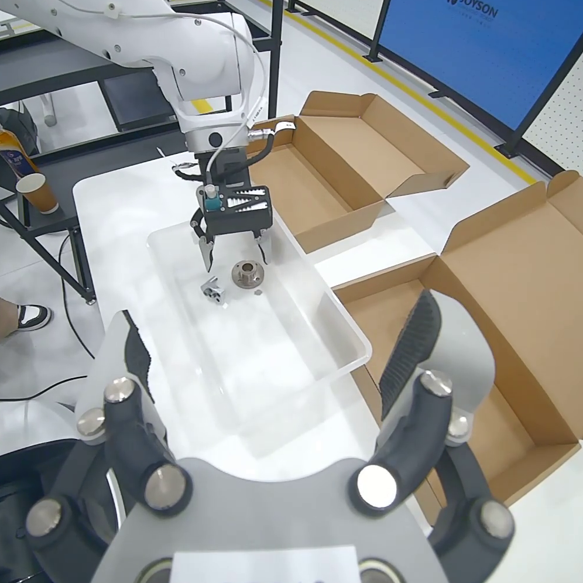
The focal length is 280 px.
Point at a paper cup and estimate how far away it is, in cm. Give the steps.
Location: (33, 186)
Endpoints: (27, 175), (46, 214)
Size in the image = sqrt((46 - 27)^2 + (214 - 175)^2) = 43 px
Physical size: about 11.1 cm
Distance from the camera = focal length * physical size / size in the image = 280 * 11.1 / 43 = 72.3 cm
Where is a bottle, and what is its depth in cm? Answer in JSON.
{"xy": [4, 141], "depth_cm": 72.2}
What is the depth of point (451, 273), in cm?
43.8
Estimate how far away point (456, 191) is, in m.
1.496
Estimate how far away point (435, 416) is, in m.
0.070
